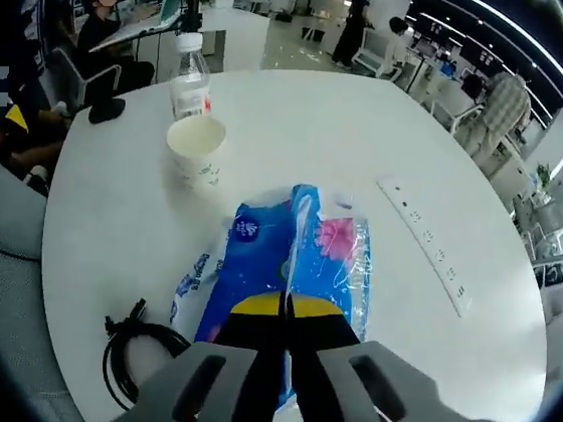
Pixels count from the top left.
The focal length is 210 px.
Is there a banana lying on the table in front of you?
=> No, there's no banana there.
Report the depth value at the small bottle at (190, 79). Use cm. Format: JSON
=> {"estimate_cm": 20.0}
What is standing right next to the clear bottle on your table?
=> A white paper cup is right next to the bottle.
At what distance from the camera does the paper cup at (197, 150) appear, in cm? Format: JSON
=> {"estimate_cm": 20.1}
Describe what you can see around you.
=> I'm looking over a white table in a busy office, with my gripper fingers over a blue plastic package with a pink patch. A clear bottle, a paper cup, a white power strip and a coiled black cable are also on the table. People, chairs and other desks are visible in the background.
